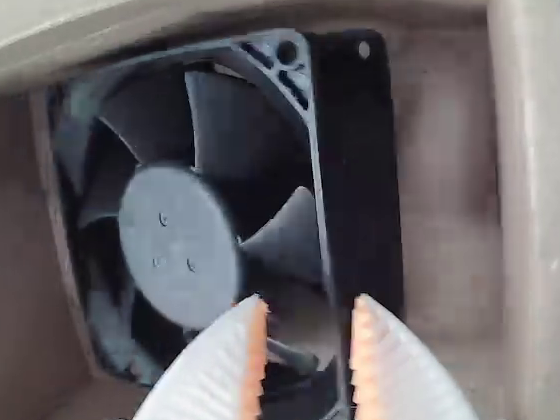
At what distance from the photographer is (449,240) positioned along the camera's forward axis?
0.494 feet

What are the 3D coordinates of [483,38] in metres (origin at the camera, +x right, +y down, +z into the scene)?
(0.054, -0.047, 0.133)

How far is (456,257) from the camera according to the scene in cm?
15.1

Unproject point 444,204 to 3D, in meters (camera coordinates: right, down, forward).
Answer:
(0.046, -0.002, 0.149)

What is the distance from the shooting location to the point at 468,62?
13.7 centimetres

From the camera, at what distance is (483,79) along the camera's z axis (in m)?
0.136

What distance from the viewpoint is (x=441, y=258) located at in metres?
0.153

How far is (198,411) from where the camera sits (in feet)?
0.348

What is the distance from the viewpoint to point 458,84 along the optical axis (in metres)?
0.139

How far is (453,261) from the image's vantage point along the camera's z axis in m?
0.152
